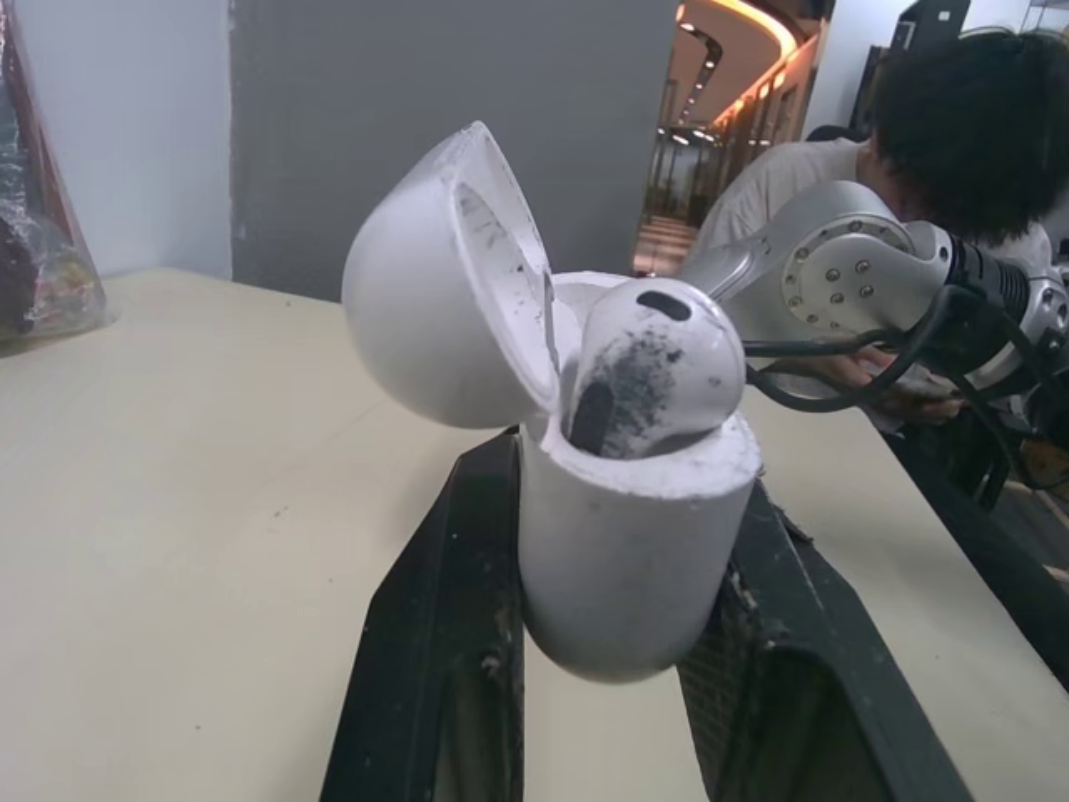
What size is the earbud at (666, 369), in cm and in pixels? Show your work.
Physical size ≈ 1.5 cm
Opposite edges: (578, 369), (744, 369)
Size in pixels = 744 - 578 = 166 px
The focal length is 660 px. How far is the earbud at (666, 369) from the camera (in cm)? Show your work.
Depth = focal length × physical size / size in pixels = 660 × 1.5 / 166 = 6.0 cm
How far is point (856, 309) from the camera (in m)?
0.273
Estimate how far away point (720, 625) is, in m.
0.065
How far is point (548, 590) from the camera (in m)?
0.063
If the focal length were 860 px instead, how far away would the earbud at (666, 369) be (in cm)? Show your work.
Depth = focal length × physical size / size in pixels = 860 × 1.5 / 166 = 7.8 cm
